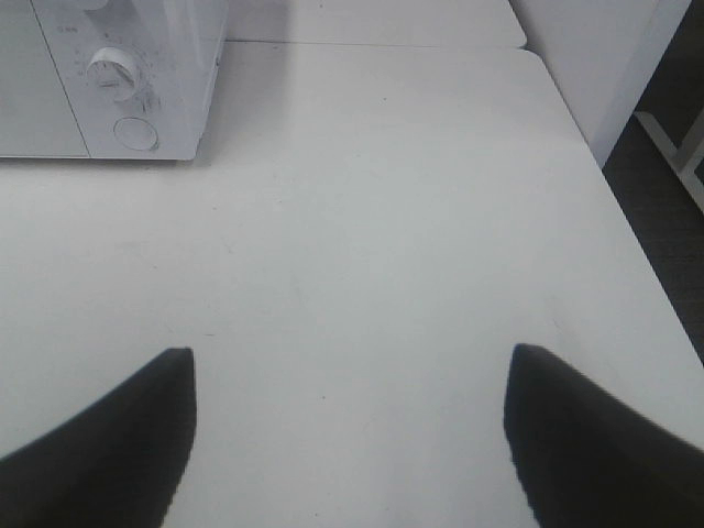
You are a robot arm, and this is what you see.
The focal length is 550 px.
The fingertips would draw even with the microwave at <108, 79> after a forward move of 0.342 m.
To line the gripper up with the round button at <135, 132>, it needs to move 0.180 m left.
To aim the arm at the microwave, jog it 0.179 m left and 0.037 m up.
In the pointing direction, the distance still to close between the jaws and the round button at <135, 132> is 0.385 m.
